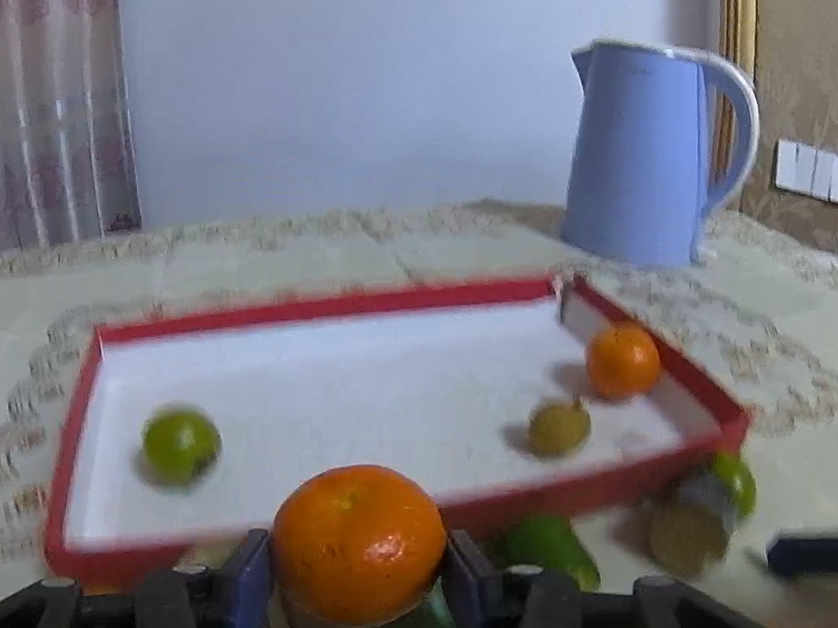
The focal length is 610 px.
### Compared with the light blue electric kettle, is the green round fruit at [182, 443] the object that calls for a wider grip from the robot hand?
No.

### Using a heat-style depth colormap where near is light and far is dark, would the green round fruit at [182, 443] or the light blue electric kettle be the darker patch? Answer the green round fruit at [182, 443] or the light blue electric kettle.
The light blue electric kettle.

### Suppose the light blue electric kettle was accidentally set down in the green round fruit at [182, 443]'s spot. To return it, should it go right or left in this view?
Right.

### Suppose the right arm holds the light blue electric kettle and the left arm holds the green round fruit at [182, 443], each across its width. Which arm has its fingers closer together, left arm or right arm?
Left arm.

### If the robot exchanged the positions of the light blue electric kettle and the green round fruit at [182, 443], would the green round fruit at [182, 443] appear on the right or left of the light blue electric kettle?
Right.

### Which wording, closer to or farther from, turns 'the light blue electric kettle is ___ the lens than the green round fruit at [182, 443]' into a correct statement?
Farther from.

